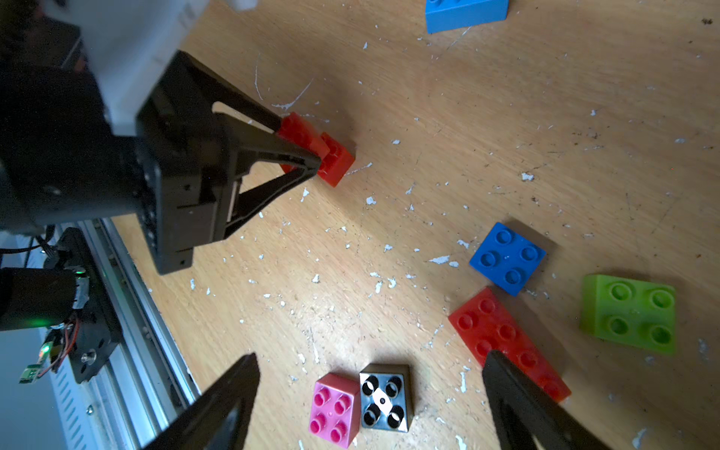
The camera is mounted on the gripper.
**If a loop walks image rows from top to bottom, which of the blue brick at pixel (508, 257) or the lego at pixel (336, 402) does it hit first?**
The blue brick.

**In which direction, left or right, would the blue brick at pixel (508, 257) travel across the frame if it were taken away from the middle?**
Right.

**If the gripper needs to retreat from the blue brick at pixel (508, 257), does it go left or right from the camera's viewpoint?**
Left.

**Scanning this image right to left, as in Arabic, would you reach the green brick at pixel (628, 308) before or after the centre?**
Before.

